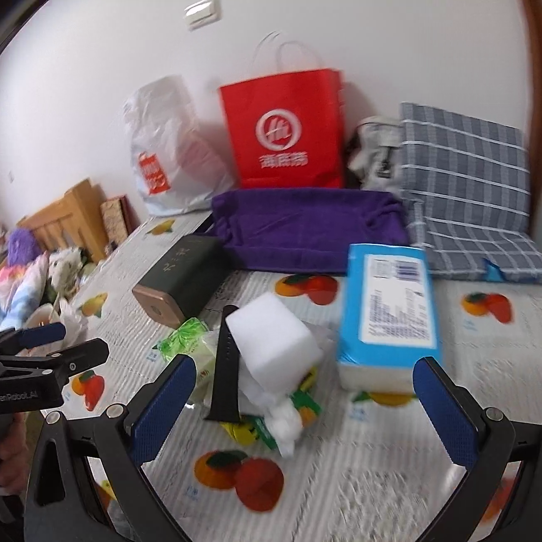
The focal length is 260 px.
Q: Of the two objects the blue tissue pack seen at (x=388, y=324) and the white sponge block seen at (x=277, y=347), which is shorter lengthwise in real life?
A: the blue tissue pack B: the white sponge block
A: B: the white sponge block
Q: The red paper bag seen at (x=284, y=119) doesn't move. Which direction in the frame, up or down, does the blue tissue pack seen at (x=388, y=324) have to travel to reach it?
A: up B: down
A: A: up
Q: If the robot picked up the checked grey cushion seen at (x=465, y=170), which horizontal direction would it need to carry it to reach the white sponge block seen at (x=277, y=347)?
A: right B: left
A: B: left
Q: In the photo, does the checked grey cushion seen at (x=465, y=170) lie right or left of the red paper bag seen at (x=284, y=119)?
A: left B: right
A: B: right
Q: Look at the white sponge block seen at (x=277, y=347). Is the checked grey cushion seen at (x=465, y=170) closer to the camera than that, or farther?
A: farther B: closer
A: A: farther
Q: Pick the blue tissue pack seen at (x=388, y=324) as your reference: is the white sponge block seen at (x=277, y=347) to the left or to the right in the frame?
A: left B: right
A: A: left
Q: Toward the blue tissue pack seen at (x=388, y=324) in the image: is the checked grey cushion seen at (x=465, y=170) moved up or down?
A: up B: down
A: B: down
